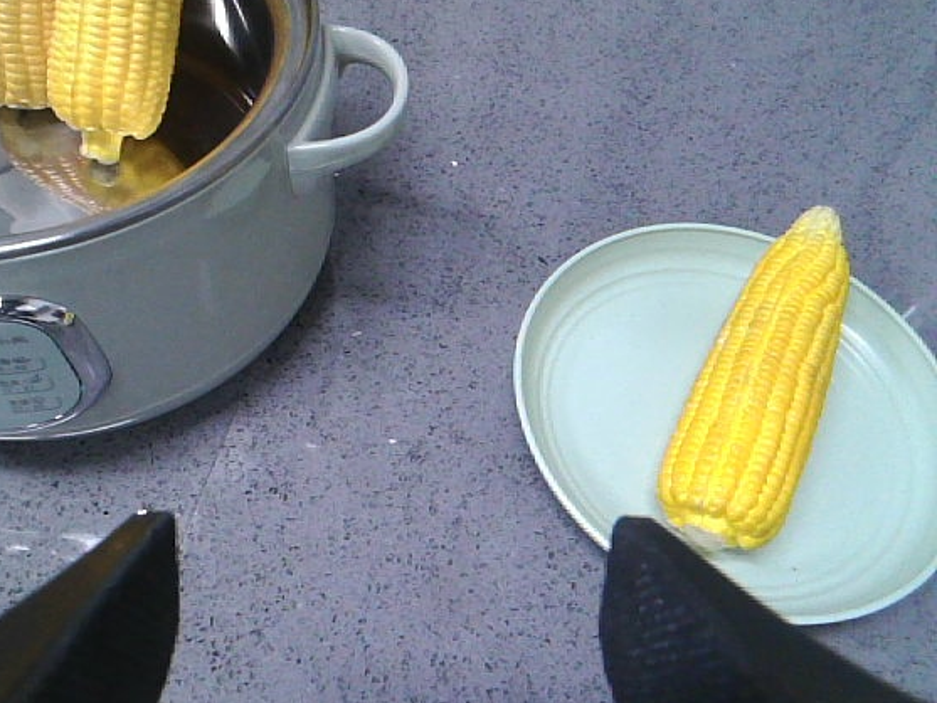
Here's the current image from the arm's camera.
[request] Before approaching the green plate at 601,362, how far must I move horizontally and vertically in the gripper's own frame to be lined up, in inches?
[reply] 3.9 right, 2.6 down
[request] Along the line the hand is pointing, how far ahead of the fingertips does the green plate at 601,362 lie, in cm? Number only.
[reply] 26.5
